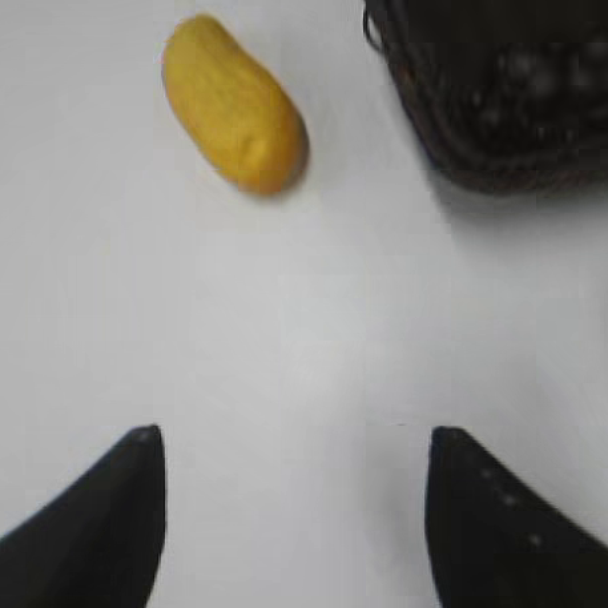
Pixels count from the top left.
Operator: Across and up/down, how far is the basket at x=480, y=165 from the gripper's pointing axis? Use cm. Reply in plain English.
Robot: In the end effector's frame, pointing the fingers straight at the basket at x=480, y=165 calls for a shift of 8.6 cm to the right and 2.2 cm up.
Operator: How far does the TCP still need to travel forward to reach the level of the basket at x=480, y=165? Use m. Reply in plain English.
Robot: Depth-wise, along the approach, the basket at x=480, y=165 lies in front of the fingers by 0.195 m.
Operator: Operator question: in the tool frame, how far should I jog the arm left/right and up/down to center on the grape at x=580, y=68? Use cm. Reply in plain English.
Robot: In gripper coordinates, pointing the fingers straight at the grape at x=580, y=68 calls for a shift of 16.2 cm to the right and 6.0 cm up.
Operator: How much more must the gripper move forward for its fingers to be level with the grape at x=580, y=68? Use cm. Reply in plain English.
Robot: Along the tool axis, the grape at x=580, y=68 sits beyond the tool tip by 28.7 cm.
